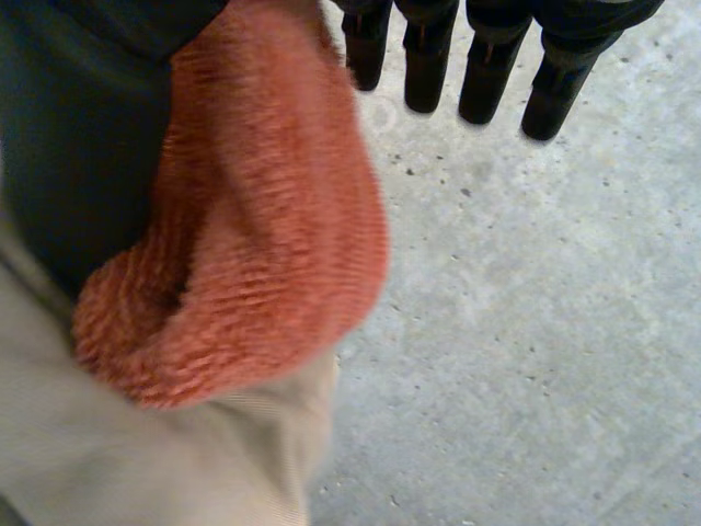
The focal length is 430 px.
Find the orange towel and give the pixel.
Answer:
[264,229]

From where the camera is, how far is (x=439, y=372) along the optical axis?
0.568m

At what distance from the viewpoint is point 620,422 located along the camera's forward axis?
584 mm

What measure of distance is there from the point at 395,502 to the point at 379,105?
1.736ft

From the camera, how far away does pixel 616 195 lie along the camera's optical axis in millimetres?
536

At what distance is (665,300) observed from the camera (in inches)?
21.99

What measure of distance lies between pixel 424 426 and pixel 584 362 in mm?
230

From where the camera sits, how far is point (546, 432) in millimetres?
585

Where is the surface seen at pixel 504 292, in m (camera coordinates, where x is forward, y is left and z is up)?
(0.553, -0.202, -0.042)

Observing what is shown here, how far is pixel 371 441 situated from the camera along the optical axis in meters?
0.582

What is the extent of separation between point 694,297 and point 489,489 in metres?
0.375

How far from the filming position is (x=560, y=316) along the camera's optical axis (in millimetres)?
559

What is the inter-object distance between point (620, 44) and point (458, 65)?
0.640 feet

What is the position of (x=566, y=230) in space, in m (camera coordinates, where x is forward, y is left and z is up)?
(0.542, -0.278, 0.036)

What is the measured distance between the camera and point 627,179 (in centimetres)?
53.3
